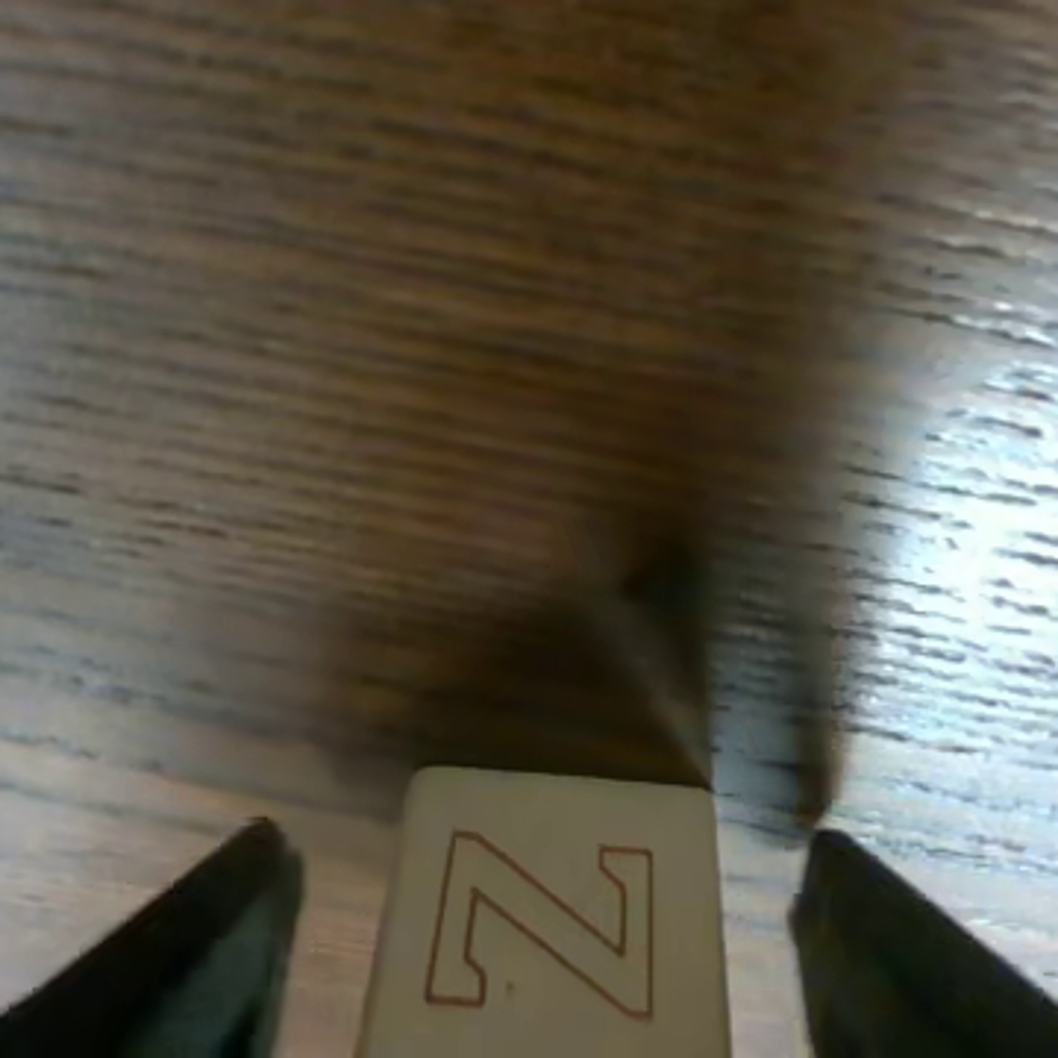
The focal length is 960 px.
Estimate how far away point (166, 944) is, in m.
0.068
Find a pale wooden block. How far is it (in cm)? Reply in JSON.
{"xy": [551, 938], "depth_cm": 7.8}
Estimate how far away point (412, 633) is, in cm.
8.2
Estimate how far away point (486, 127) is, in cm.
5.3
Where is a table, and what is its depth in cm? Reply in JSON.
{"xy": [51, 351], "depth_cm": 6.5}
